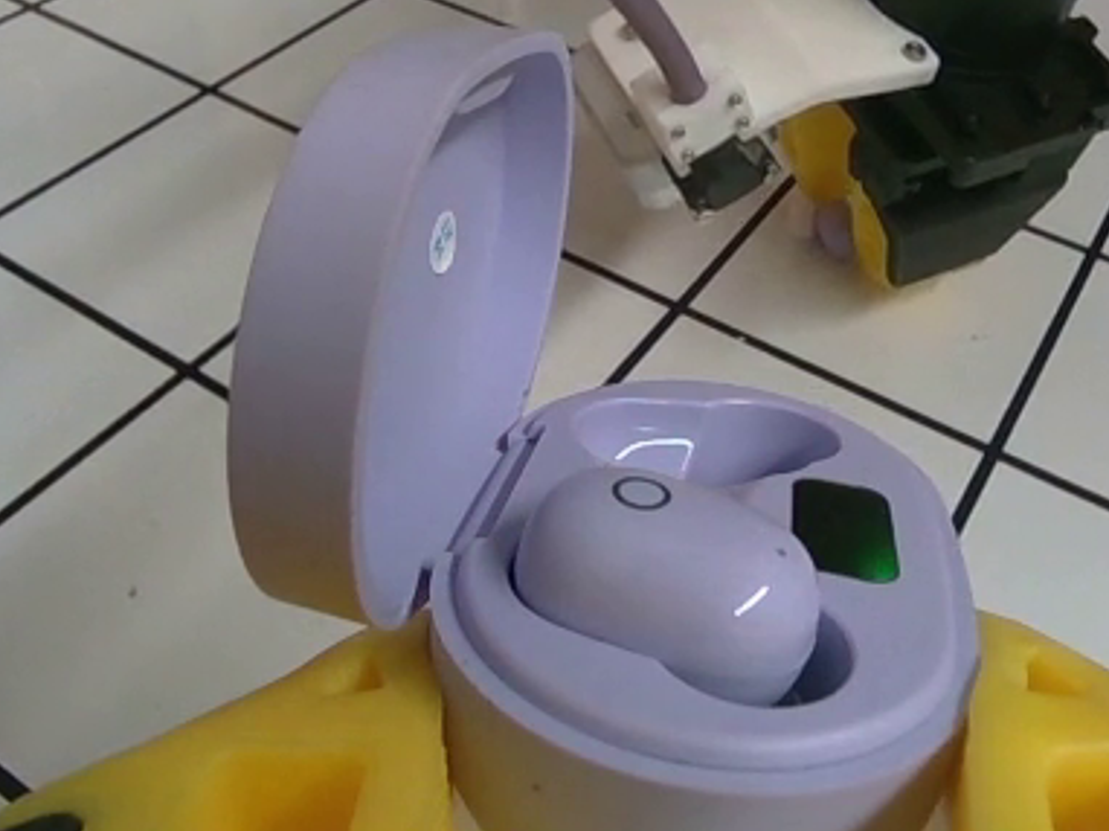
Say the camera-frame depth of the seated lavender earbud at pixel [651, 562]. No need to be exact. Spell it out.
Seventy-seven millimetres

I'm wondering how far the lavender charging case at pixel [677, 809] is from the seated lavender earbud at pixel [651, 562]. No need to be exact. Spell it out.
Sixteen millimetres

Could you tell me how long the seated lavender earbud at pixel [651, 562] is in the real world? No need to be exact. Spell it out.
Twenty-two millimetres

